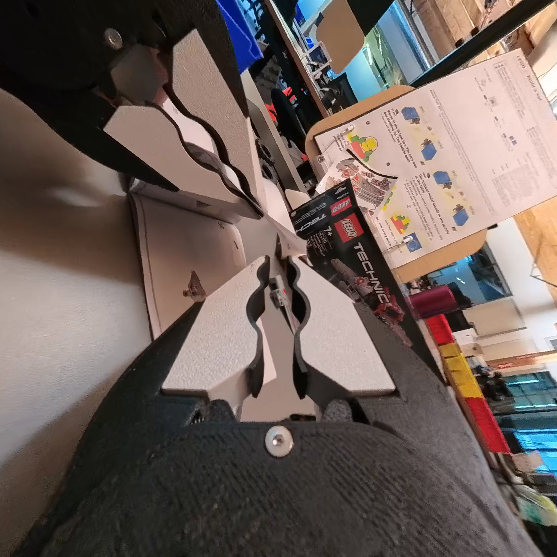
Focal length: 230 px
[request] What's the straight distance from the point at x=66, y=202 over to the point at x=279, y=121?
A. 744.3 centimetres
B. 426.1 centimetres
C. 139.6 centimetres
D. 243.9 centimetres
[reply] D
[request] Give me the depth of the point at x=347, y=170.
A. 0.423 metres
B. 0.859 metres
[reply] A
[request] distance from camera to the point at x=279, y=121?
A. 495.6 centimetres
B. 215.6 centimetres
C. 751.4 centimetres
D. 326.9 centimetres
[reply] B
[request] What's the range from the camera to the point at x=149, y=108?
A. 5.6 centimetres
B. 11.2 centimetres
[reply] B
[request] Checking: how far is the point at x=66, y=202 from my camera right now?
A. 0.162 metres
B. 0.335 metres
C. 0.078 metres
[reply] A
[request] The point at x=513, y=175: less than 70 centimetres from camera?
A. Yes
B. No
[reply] A
